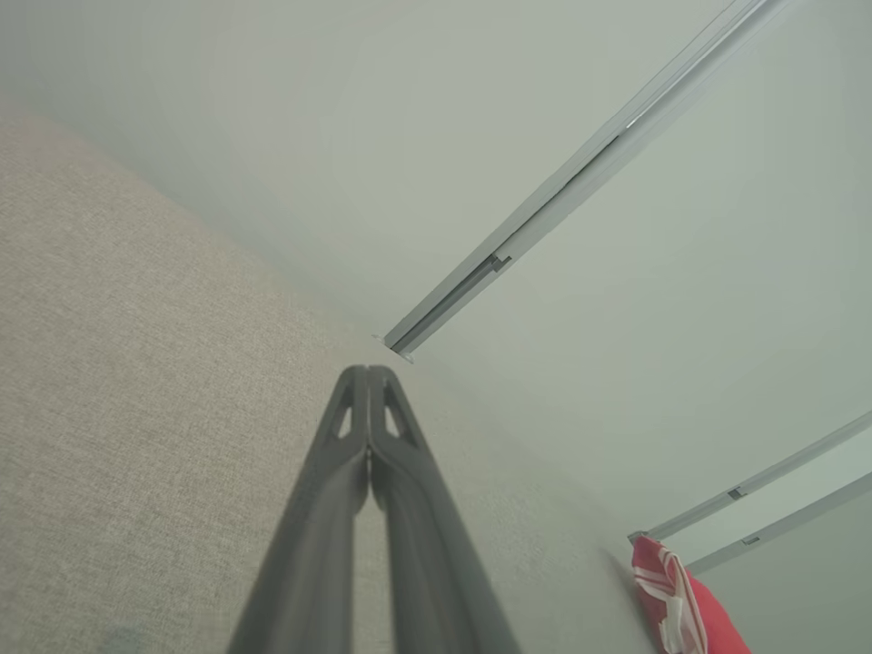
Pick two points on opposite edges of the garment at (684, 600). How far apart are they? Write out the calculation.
Physical size ≈ 7.0 cm
Edge pixels: (652, 621), (706, 587)
Size in pixels = sqrt((706 - 652)^2 + (621 - 587)^2) = 64 px
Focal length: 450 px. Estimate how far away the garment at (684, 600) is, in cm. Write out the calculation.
Distance from the camera = focal length * physical size / size in pixels = 450 * 7.0 / 64 = 49.2 cm
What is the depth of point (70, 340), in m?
0.224
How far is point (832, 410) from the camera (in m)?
1.066
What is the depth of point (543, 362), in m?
0.915
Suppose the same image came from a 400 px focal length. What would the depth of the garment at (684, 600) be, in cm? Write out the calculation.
Distance from the camera = focal length * physical size / size in pixels = 400 * 7.0 / 64 = 43.8 cm
